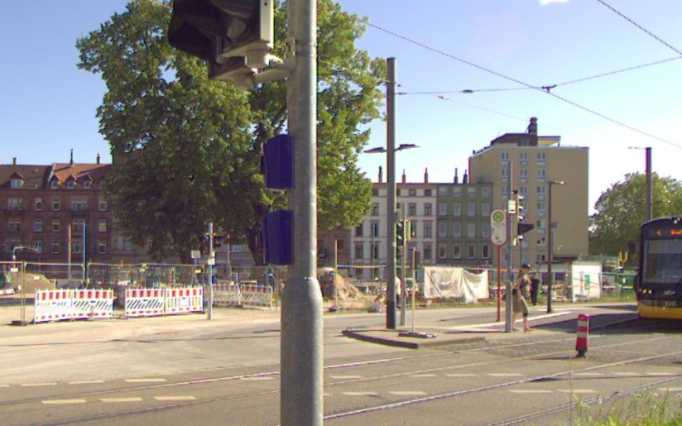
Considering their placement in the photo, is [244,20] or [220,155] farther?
[220,155]

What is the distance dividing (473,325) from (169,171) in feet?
110

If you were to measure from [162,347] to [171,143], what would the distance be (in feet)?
113

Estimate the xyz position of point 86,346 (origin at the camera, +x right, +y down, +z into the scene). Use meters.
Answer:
(-5.06, 2.56, 15.63)

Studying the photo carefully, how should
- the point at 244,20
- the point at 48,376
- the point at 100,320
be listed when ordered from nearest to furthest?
1. the point at 244,20
2. the point at 48,376
3. the point at 100,320

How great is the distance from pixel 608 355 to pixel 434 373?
522 cm

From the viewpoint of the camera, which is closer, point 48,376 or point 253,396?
point 253,396

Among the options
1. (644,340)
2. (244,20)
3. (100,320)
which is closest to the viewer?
(244,20)

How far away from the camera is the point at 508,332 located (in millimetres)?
21444

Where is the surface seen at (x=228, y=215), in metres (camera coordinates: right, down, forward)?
(-7.31, 0.11, 52.52)

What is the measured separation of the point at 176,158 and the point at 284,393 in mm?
40514

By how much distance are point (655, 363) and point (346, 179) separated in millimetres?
42726

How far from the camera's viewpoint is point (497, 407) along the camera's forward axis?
9.51 m

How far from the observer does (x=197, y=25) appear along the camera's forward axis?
2.96m

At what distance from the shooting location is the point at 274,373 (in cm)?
1180

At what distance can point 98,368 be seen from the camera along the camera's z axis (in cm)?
1165

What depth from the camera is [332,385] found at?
1086 cm

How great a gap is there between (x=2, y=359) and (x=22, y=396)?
14.9 ft

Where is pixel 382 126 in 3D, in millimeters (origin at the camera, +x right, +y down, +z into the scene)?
(1060, -2271, 23328)

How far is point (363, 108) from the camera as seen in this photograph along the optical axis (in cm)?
6359

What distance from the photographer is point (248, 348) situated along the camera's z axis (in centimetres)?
1561

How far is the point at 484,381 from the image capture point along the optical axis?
465 inches

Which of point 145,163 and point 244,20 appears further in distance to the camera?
point 145,163
